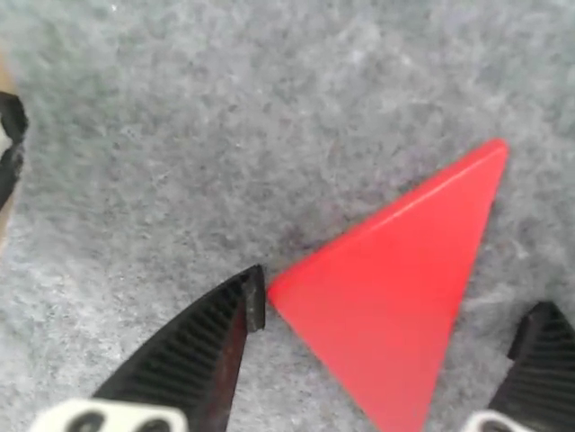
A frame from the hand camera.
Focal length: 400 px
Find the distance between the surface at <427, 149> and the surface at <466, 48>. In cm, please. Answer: 2.3 cm
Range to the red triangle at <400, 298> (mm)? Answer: 107 mm
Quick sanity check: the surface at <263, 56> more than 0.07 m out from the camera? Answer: yes
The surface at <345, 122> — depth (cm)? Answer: 9.6 cm
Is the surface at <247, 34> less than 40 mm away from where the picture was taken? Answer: no
